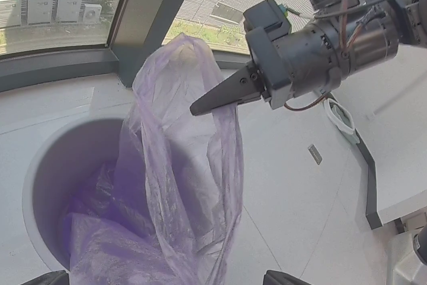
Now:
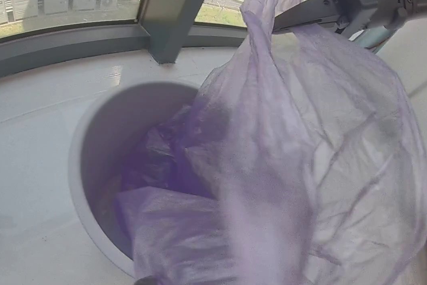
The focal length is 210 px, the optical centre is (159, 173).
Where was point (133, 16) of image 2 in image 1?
[104, 41]
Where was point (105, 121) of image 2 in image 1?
[59, 153]
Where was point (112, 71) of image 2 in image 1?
[82, 94]
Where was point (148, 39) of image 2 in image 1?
[117, 63]
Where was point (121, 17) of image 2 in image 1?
[93, 41]
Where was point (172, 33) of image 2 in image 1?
[139, 58]
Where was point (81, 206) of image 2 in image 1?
[32, 227]
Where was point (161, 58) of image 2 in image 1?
[128, 82]
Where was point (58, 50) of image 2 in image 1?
[32, 73]
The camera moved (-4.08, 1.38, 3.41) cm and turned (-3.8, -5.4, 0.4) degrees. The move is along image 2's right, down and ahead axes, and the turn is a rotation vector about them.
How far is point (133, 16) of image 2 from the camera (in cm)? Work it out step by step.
In image 1: (104, 41)
Lens distortion: too large to triangulate
Depth by eye ~ 56.1 cm
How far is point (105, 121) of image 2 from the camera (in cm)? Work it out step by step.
In image 1: (59, 153)
Lens distortion: too large to triangulate
Depth by eye ~ 21.0 cm
